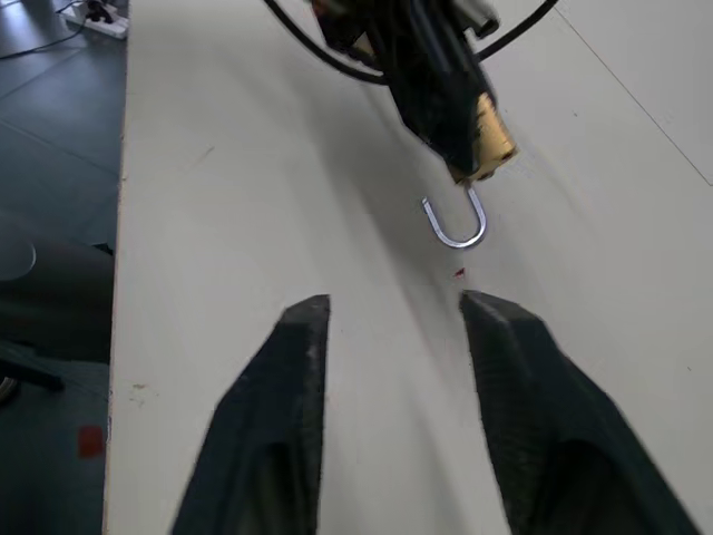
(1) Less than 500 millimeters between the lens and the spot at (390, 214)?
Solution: Yes.
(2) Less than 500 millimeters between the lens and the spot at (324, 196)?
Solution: Yes.
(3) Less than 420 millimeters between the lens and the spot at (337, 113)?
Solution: Yes.
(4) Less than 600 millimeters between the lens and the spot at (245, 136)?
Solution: Yes.
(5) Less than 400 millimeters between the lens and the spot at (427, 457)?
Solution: Yes.
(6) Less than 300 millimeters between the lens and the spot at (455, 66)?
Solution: Yes.
